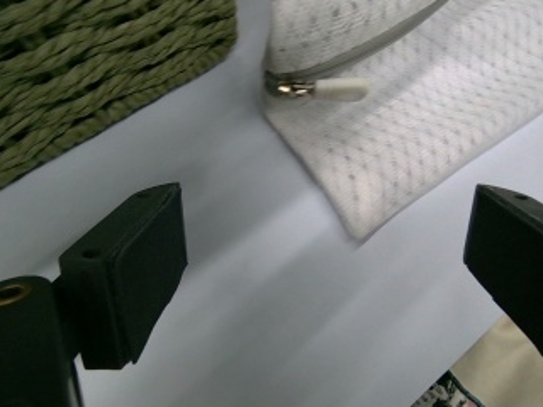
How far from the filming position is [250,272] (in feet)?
0.43

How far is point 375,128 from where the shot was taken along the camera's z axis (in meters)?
0.14

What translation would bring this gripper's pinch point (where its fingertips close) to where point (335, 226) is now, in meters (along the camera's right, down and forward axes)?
(0.005, 0.007, 0.026)

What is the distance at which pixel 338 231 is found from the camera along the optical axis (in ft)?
0.45

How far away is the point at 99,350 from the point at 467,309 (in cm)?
12.4

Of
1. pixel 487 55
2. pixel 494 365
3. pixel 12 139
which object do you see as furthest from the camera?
pixel 494 365

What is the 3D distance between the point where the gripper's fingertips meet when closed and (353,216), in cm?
2.7

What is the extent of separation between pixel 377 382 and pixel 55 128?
0.14 metres

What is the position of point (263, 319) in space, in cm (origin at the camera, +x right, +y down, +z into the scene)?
(-0.2, 4.0, 12.8)

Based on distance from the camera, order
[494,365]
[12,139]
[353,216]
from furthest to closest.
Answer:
1. [494,365]
2. [353,216]
3. [12,139]

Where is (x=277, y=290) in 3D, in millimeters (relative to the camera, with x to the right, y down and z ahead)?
(2, 31, 130)

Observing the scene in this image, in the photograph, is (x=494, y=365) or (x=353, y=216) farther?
(x=494, y=365)

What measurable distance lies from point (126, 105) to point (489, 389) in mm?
219

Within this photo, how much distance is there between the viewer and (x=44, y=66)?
0.10 metres

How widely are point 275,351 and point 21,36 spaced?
0.11 metres

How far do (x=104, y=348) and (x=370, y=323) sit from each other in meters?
0.09

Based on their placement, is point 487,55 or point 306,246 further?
point 487,55

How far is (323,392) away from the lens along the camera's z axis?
0.12m

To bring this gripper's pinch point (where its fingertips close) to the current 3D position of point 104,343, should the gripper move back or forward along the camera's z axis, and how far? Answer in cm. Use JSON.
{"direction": "back", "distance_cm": 4.2}

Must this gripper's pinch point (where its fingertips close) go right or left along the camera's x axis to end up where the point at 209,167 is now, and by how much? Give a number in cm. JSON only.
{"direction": "left", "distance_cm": 4.2}

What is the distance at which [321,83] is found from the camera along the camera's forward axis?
0.13 metres

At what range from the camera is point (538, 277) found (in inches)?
2.81

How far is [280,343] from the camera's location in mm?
126

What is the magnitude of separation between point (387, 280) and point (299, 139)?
6.2 centimetres

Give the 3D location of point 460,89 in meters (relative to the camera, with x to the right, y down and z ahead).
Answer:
(0.081, -0.049, 0.151)

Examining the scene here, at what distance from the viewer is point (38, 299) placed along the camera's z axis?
0.213 ft

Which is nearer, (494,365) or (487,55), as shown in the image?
(487,55)
